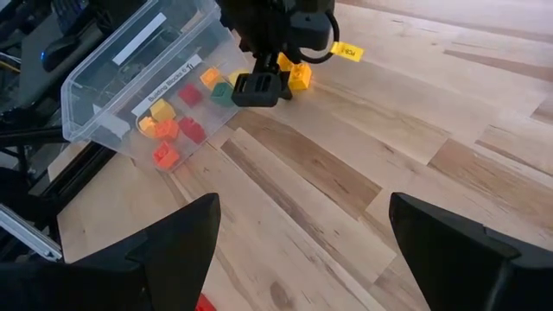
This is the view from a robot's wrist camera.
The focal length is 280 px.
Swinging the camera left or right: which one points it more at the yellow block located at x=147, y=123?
Left.
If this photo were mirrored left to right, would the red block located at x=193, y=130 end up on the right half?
Yes.
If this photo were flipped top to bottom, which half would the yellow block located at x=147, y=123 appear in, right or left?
Left.
